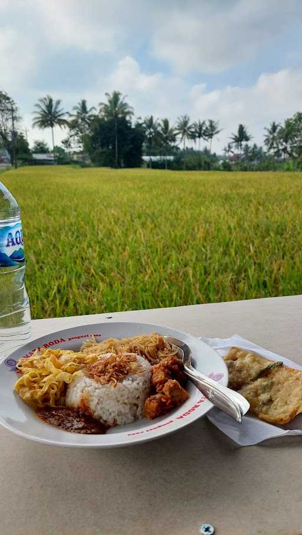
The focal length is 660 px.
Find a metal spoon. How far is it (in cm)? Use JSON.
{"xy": [210, 385], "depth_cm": 64.5}
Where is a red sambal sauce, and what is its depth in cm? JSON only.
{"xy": [71, 420], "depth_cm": 65.5}
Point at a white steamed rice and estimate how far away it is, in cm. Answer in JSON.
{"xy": [112, 396], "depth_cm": 66.2}
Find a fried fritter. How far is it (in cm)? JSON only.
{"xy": [245, 366], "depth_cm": 74.8}
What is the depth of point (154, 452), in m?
0.65
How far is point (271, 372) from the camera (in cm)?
74.7
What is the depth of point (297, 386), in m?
0.71
